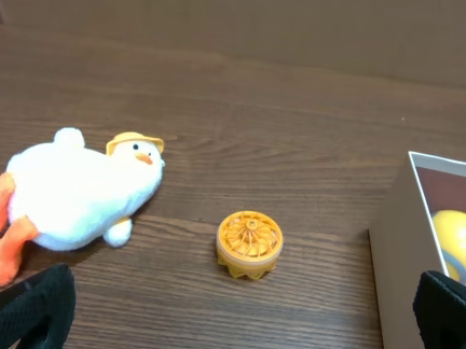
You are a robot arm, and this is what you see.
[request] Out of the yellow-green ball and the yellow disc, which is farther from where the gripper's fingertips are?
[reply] the yellow-green ball
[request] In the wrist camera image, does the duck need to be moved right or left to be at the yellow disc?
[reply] right
